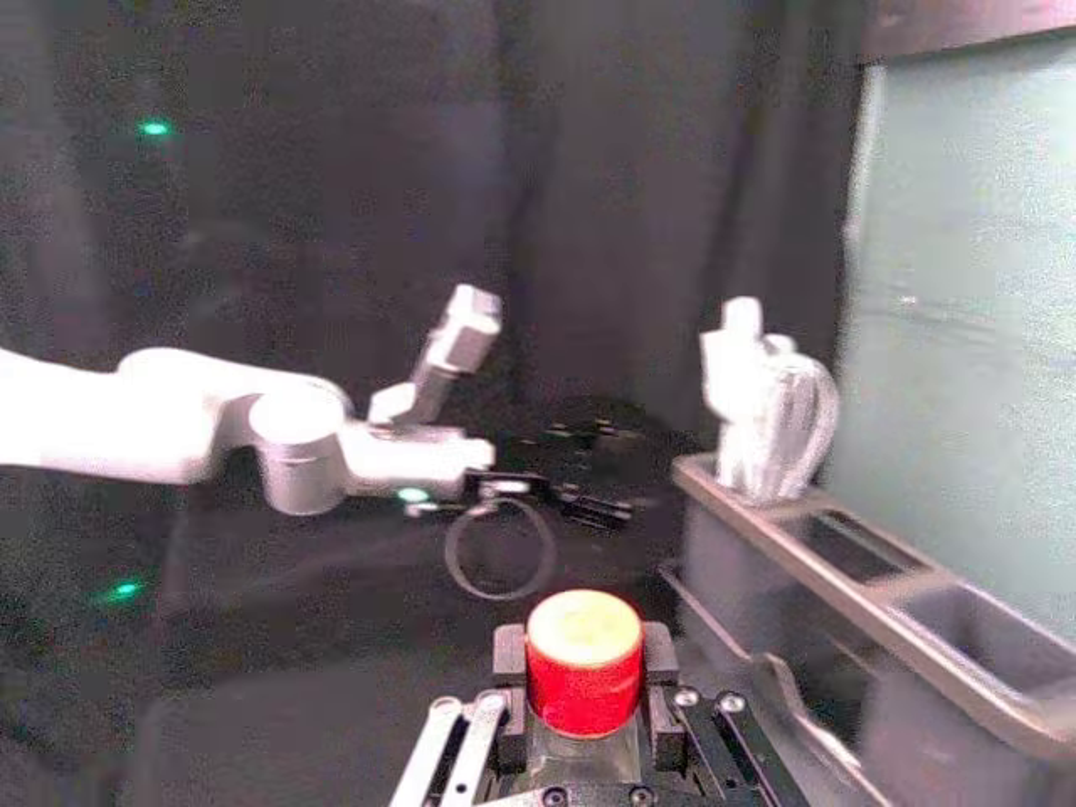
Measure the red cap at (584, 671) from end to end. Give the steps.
Real size ~ 3.3 cm
Edges: (584, 590), (584, 737)
Size in the image = 737 - 590 = 147 px
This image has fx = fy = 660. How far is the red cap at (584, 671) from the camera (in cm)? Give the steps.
Depth = focal length * real size / size in the image = 660 * 3.3 / 147 = 14.8 cm
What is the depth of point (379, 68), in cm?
74.8
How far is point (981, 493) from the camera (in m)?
0.822
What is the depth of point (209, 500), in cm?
66.6
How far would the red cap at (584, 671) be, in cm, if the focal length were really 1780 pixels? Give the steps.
Depth = focal length * real size / size in the image = 1780 * 3.3 / 147 = 40.0 cm
